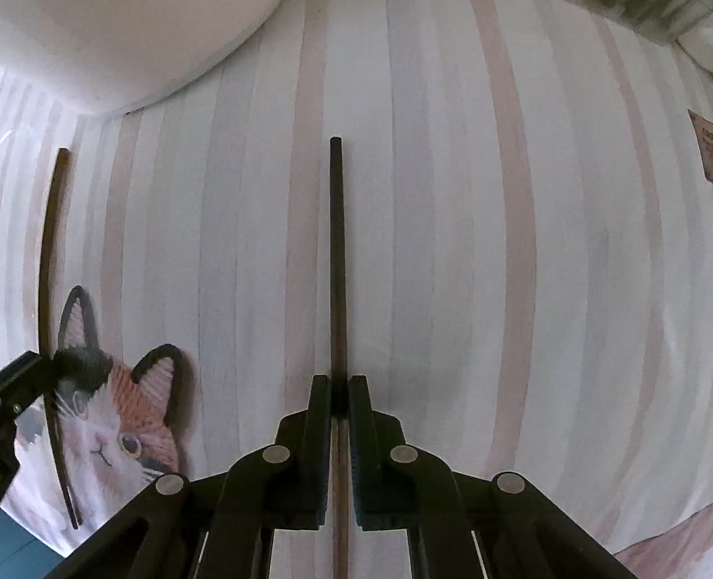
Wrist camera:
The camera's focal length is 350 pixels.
[request] How much is the distance from pixel column 437, row 487 to pixel column 109, row 193 (cm)?
[reply] 19.2 cm.
[request] Depth of pixel column 598, row 525 from the viewer (cm)?
[reply] 11.0 cm.
[request] From the camera, how far is pixel column 109, row 193 (cm)?
[reply] 14.4 cm.
[request] How do pixel column 234, row 559 and pixel column 437, row 487 compare, which is closer to the camera?
[reply] Pixel column 234, row 559.
